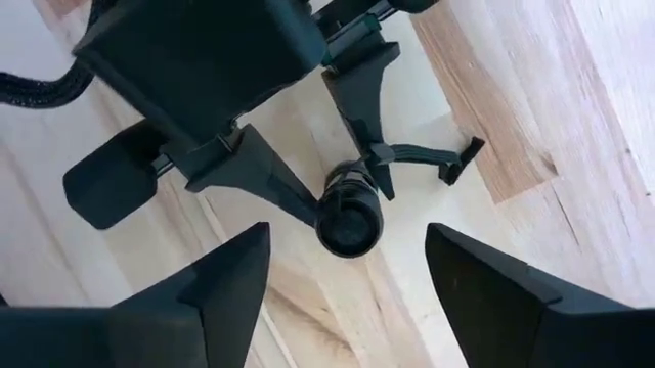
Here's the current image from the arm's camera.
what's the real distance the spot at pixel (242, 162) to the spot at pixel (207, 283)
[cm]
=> Approximately 8.3cm.
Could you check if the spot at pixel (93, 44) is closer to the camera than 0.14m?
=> yes
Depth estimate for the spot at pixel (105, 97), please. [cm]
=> Roughly 24.2cm.
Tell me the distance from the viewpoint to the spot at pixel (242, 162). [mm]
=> That's 142mm.
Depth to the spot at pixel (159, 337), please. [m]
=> Somewhere near 0.045m.
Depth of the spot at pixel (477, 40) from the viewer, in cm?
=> Close to 21.7cm.
